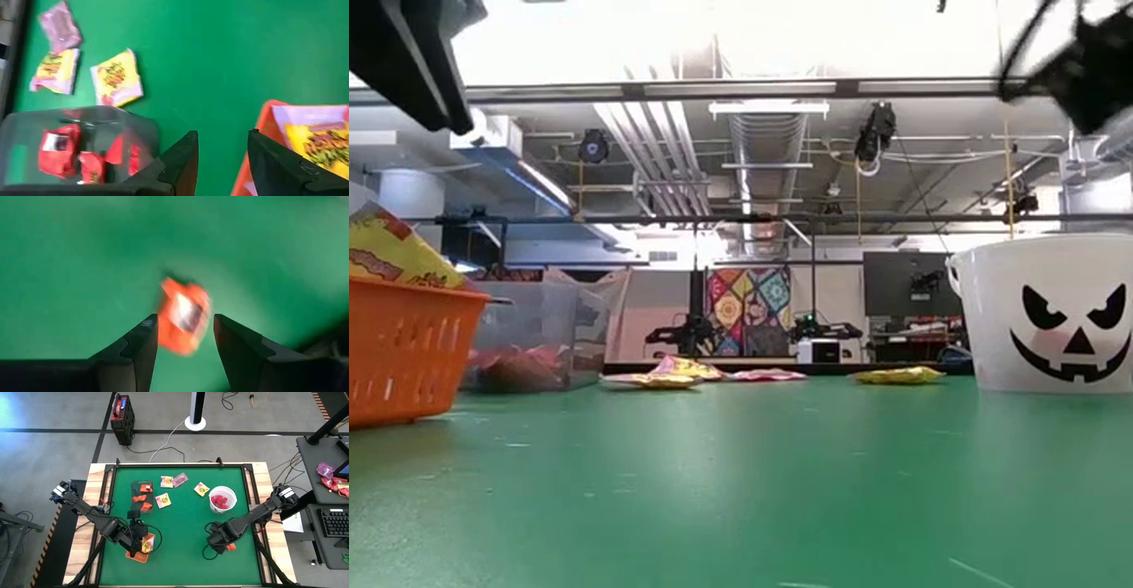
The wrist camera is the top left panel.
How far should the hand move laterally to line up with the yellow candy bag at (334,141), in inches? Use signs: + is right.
3.7
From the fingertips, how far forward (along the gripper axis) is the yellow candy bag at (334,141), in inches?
2.1
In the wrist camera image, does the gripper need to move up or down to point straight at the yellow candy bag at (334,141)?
down
